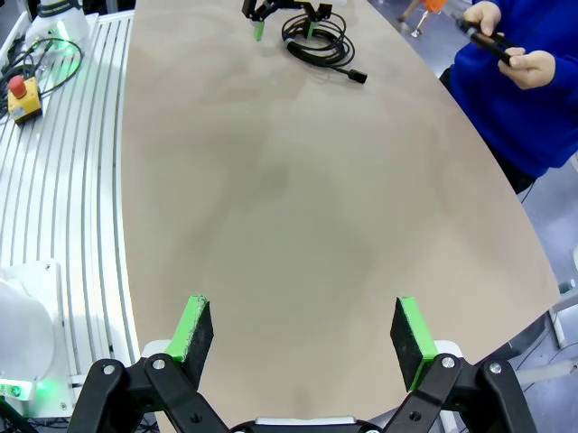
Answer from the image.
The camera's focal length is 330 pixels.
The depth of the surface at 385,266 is 14.4 in.
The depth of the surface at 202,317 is 4.8 in.
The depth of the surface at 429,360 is 3.8 in.
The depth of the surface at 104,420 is 2.7 in.
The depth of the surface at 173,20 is 21.1 in.
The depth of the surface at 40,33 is 22.1 in.
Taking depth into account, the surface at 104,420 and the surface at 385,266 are 13.3 in apart.
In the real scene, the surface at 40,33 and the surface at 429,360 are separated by 39.5 in, point to point.
